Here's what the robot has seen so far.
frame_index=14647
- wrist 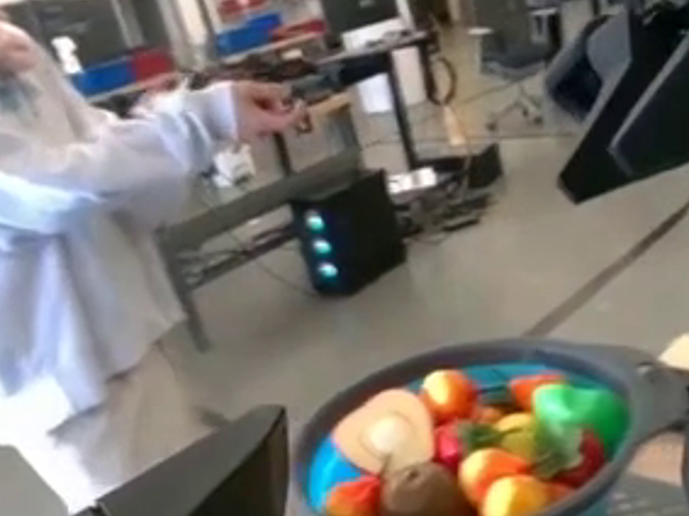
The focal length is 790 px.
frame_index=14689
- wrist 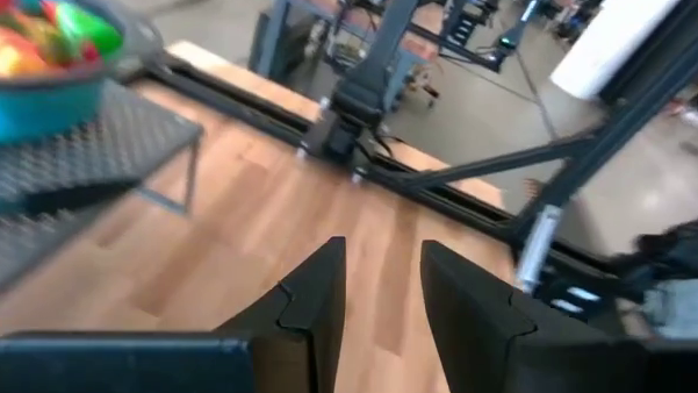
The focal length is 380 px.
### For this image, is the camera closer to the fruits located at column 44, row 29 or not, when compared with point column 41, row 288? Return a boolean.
True

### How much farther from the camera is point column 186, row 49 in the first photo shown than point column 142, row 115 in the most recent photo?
13.9ft

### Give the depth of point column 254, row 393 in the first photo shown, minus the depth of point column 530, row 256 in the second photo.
8.0ft

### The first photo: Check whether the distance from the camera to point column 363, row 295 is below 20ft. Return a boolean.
True

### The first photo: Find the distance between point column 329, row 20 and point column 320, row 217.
About 3.7ft

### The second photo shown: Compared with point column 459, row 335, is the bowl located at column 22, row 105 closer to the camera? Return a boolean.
False

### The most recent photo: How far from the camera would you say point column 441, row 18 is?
About 5.7ft

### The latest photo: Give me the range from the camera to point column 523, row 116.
About 12.7ft

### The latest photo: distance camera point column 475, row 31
About 7.3ft

